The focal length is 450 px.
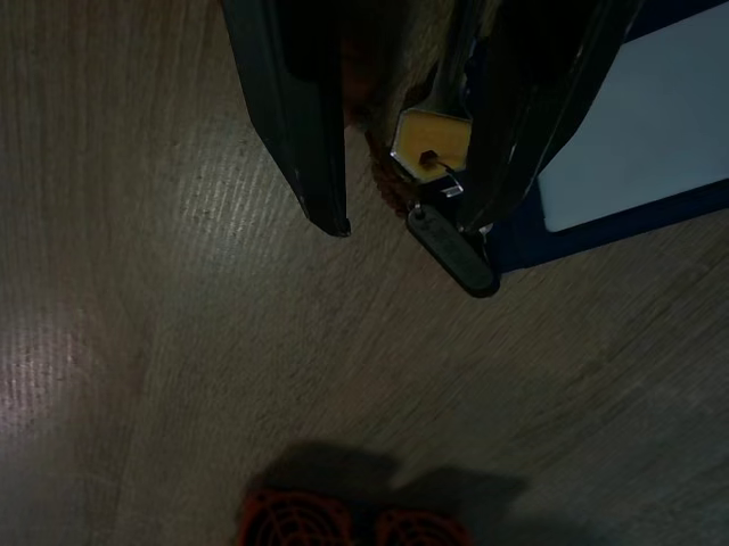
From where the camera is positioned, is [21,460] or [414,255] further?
[21,460]

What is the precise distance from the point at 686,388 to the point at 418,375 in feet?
0.394

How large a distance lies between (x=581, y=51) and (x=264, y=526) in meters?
0.237

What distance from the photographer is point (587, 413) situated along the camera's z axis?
20.9 centimetres

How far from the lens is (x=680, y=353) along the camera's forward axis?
185 millimetres

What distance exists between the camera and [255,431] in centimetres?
21.5

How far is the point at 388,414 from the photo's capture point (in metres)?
0.208

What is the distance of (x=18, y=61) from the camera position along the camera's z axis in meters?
0.118

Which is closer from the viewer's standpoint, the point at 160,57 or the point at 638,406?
the point at 160,57

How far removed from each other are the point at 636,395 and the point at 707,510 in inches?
5.27

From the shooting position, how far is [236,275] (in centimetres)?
15.9

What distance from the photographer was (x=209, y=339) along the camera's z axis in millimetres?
178

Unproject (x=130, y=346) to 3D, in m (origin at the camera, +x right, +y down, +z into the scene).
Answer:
(-0.093, 0.025, 0.180)

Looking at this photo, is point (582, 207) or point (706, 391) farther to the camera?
point (706, 391)

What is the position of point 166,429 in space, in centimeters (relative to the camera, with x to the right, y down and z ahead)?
(-9.3, 6.9, 21.3)

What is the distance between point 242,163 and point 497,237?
0.081 metres

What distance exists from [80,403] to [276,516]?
109mm

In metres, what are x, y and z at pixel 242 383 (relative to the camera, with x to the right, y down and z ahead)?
(-0.052, 0.043, 0.194)

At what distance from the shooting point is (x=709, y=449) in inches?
9.00

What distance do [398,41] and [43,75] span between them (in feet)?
0.309

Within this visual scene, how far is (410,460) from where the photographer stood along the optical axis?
23.1 centimetres

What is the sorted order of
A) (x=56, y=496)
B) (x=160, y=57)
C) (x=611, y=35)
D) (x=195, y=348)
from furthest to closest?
(x=56, y=496) > (x=195, y=348) > (x=160, y=57) > (x=611, y=35)

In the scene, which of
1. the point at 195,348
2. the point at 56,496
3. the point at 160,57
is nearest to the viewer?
the point at 160,57
